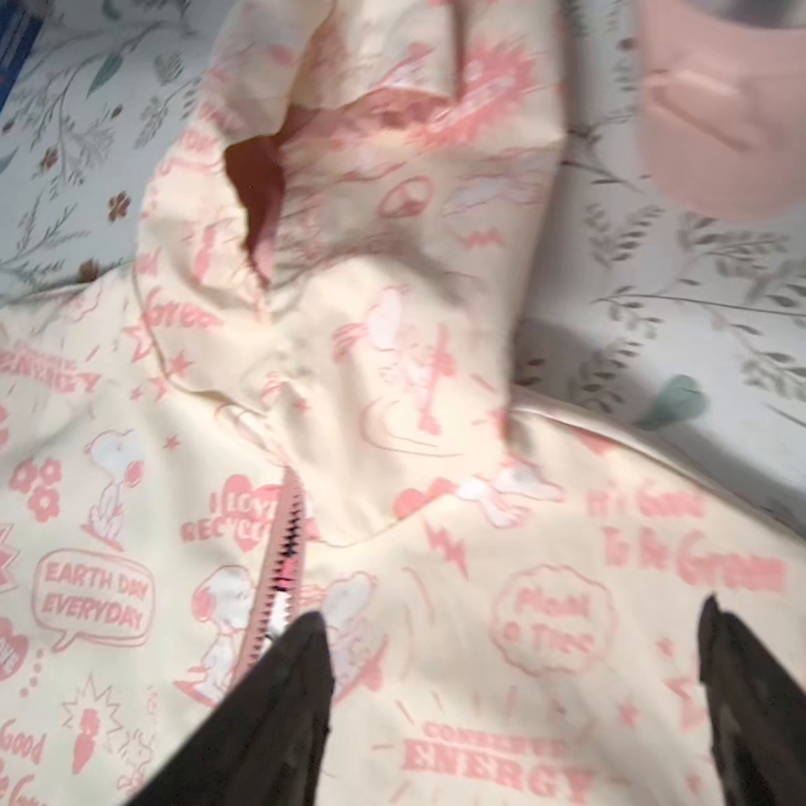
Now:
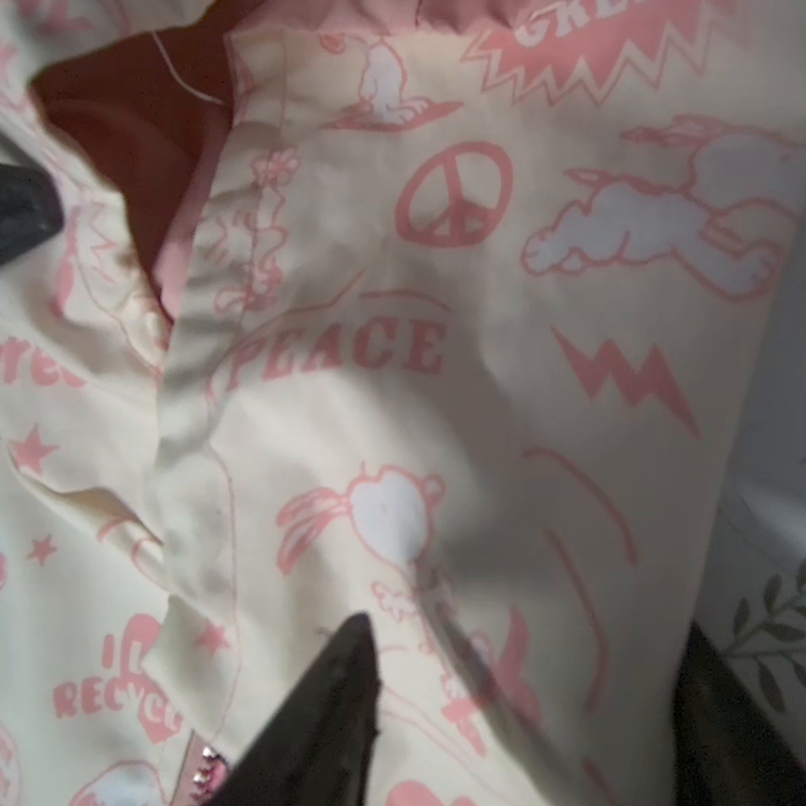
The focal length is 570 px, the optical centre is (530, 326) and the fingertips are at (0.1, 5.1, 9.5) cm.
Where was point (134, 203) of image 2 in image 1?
[250, 215]
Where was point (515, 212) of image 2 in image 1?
[434, 198]
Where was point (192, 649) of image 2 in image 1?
[292, 409]
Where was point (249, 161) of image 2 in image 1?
[299, 200]
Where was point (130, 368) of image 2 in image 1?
[241, 306]
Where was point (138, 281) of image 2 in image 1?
[245, 259]
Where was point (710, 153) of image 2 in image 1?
[517, 160]
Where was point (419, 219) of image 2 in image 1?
[389, 211]
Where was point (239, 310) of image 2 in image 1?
[303, 259]
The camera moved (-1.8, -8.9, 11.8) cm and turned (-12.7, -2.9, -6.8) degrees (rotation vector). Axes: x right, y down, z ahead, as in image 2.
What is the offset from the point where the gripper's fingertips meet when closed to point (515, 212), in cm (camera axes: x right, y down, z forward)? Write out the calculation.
Same point in image 1: (434, 198)
Lens distortion: small, but non-square pixels can throw off triangulation
Depth: about 10.8 cm
Right of the camera: about -0.3 cm
Down from the camera: about -2.0 cm
Offset = (right, down, depth) - fingertips = (-0.3, -2.0, 10.8) - (0.1, 5.1, 9.5) = (-0.4, -7.1, 1.3) cm
If I closed now, would that point be between the fingertips? no
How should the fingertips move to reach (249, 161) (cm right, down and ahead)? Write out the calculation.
Same point in image 1: (299, 200)
Lens distortion: small
Without the rotation = (299, 200) rotated by (12.7, 2.9, 6.8) degrees = (340, 35)
Parallax in y = 35 - 161 = -126 px
Pixels from centre = 35 - 326 = -291 px
Depth = (focal length * move down - pixels from centre * move ahead) / parallax = (570 * (-8.9) - (-291) * 11.8) / (-126) = (-5073 - (-3433.8)) / (-126) = -1639.2 / (-126) = 13.0 cm
Right of the camera: about -6.4 cm
Down from the camera: about -3.5 cm
Offset = (right, down, depth) - fingertips = (-6.4, -3.5, 13.0) - (0.1, 5.1, 9.5) = (-6.5, -8.6, 3.5) cm
If I closed now, would that point be between the fingertips? no
